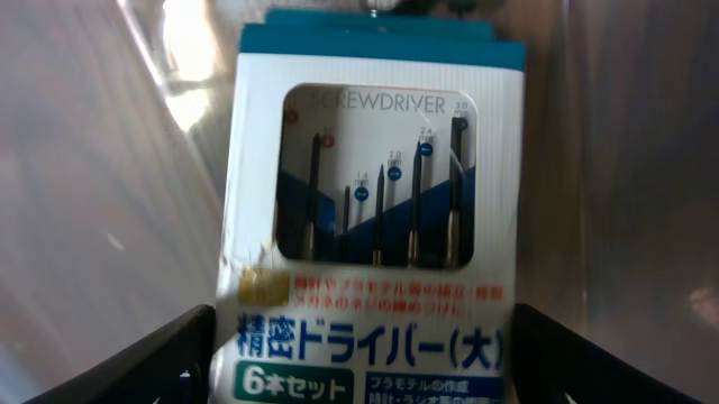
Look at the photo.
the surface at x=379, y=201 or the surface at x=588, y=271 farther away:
surface at x=588, y=271
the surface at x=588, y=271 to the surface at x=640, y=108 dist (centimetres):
7.4
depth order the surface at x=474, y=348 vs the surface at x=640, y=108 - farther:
surface at x=640, y=108
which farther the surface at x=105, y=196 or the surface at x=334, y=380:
surface at x=105, y=196
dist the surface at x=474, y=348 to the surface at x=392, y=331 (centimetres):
2.0
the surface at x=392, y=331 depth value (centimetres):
9.2
